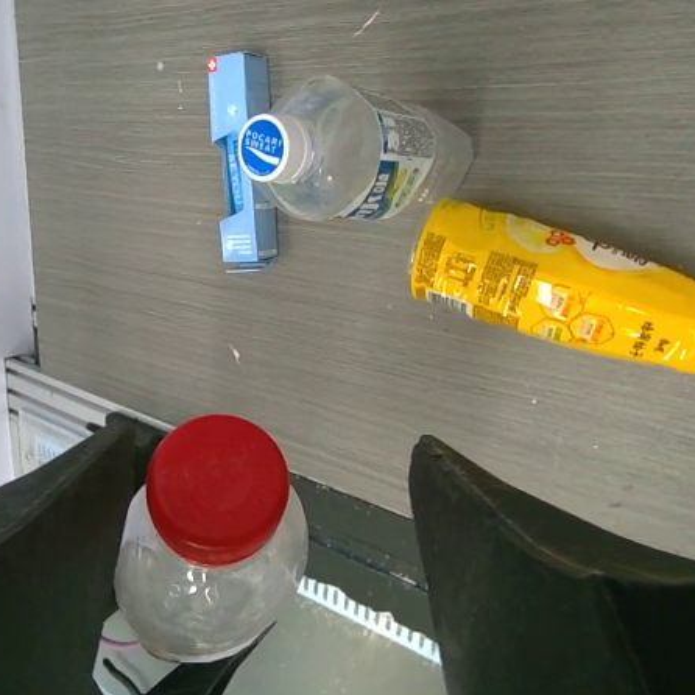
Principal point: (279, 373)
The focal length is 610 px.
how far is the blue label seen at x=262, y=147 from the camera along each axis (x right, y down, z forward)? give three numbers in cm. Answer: (-0.8, -10.2, 27.5)
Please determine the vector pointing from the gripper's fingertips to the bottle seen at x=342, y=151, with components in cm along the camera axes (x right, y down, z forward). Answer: (3.3, -12.4, 14.1)
